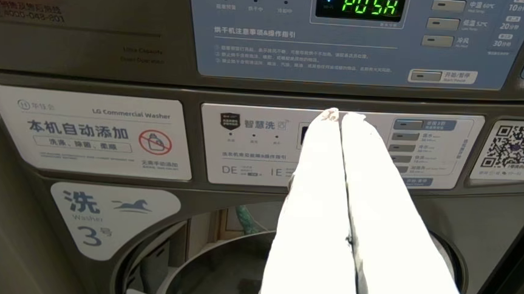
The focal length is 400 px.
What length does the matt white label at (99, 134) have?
That's around 18.7 cm.
